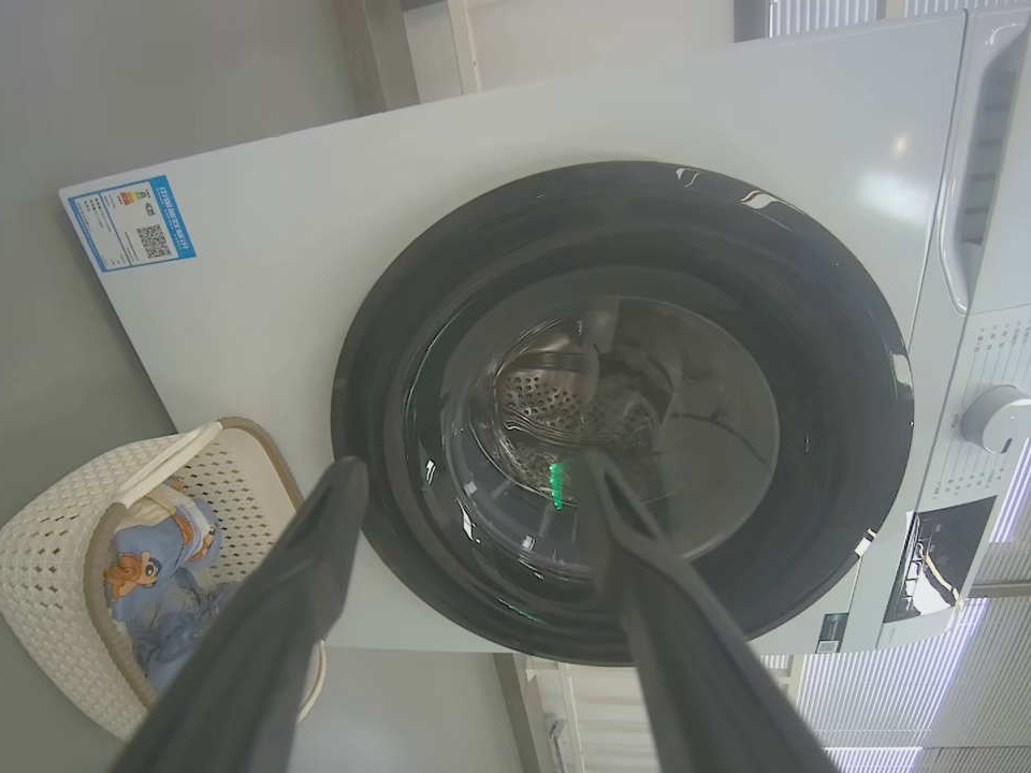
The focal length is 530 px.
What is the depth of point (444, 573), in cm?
53.2
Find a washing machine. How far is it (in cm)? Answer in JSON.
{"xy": [656, 118], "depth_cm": 34.8}
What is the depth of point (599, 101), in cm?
34.9
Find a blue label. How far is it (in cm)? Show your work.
Position in the image: (131, 222)
Opposite edges: (122, 185), (136, 266)
Size in the image = sqrt((136 - 122)**2 + (266 - 185)**2) = 82 px
Physical size ~ 6.7 cm
Distance = focal length * physical size / size in the image = 530 * 6.7 / 82 = 43.3 cm
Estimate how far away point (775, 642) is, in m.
0.575
